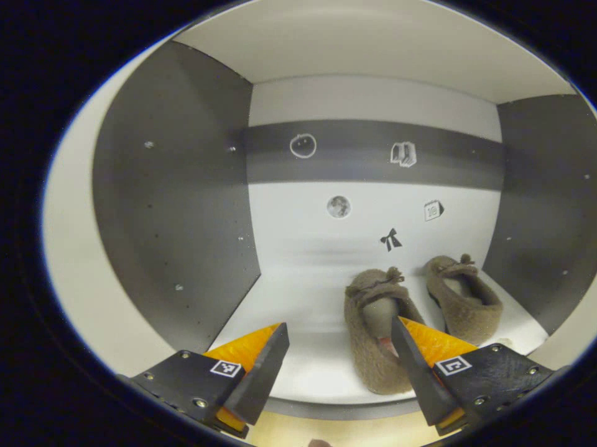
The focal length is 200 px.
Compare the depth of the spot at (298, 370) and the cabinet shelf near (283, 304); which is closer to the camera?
the spot at (298, 370)
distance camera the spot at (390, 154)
29.7 centimeters
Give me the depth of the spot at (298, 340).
23.0 centimeters
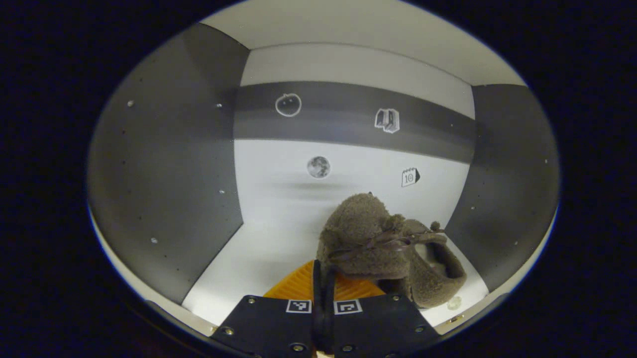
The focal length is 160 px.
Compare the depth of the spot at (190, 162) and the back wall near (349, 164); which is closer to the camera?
the spot at (190, 162)
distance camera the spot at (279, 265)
23.2 centimeters
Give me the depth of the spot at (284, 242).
29.2 centimeters
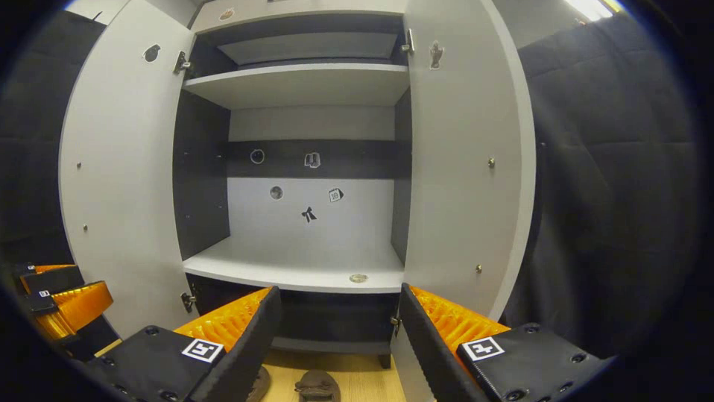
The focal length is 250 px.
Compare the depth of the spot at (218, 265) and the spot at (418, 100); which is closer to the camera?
the spot at (418, 100)
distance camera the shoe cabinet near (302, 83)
44.4 centimeters
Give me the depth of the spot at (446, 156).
25.5 centimeters
